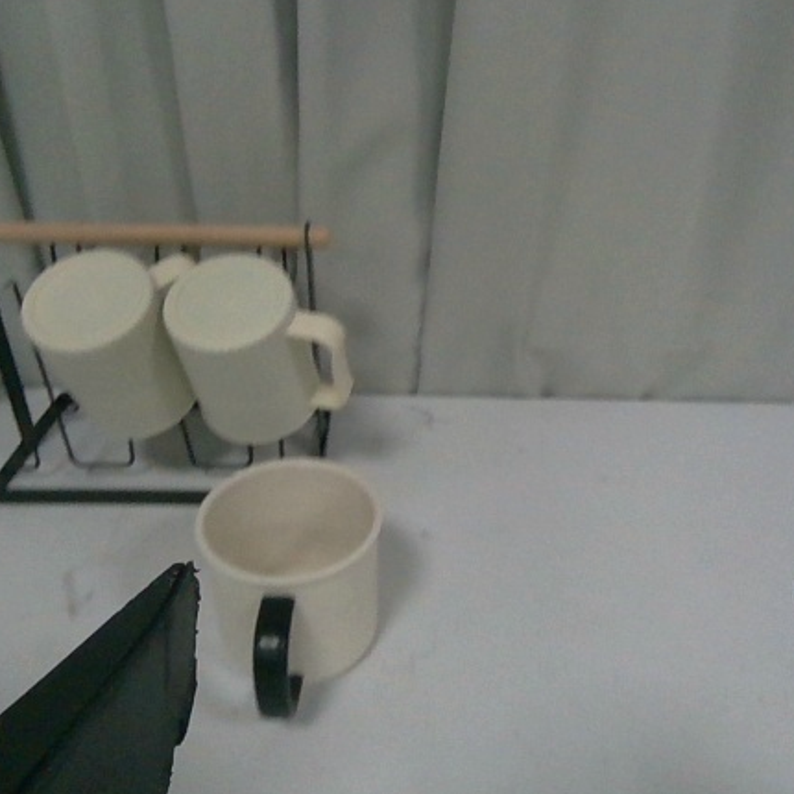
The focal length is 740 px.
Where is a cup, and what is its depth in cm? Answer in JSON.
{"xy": [287, 532], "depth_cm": 44.2}
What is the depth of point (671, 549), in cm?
48.6
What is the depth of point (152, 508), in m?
0.502
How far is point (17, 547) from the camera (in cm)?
47.0
